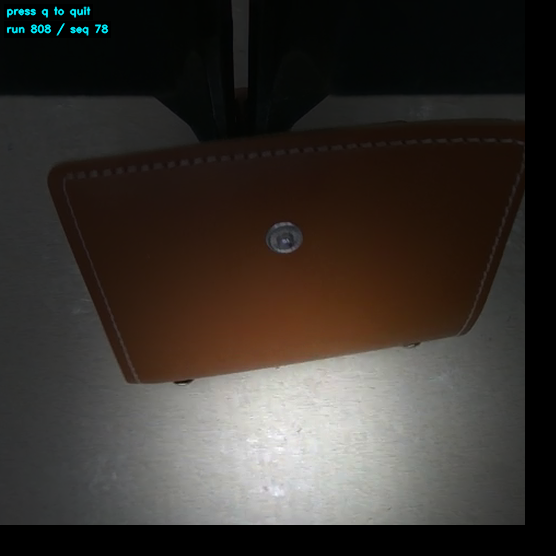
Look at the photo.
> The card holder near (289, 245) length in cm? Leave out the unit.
9.9
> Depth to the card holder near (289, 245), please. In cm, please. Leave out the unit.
10.9
